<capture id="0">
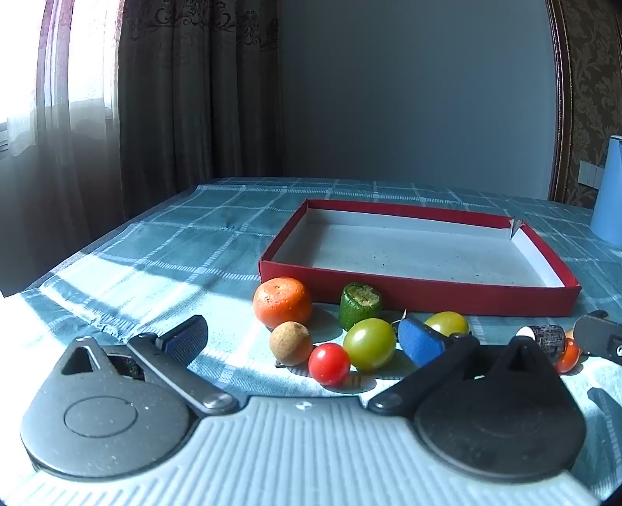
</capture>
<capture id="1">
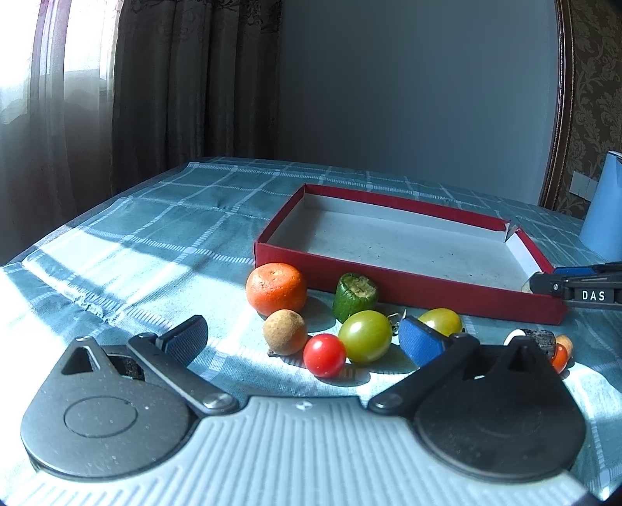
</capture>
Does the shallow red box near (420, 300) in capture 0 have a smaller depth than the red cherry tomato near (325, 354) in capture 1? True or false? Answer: False
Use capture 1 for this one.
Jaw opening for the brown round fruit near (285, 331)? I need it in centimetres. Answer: 2.7
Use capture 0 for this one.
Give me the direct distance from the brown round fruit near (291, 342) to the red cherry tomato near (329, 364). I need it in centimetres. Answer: 2.9
